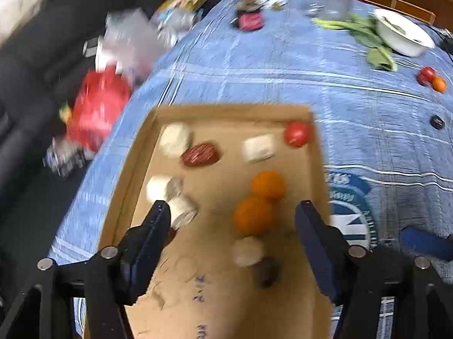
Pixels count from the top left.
As seen in the frame, should the dark fruit seen at [267, 272] be carried up or down to reach the shallow cardboard tray seen at [142, 160]?
up
Keeping the shallow cardboard tray seen at [142, 160] where it is, which way must the white bowl seen at [404, 36] be moved to reach it, right or left?
left
With an aperture of 6cm, is the gripper too narrow for the tomato seen at [296, 134]? (Y/N)
N
To put the shallow cardboard tray seen at [142, 160] where the dark fruit seen at [267, 272] is, should it go right or left in the photo?
right
If the dark fruit seen at [267, 272] stays put, does the white bowl seen at [404, 36] need a nudge closer to the camera or farther from the camera to meet it?
closer
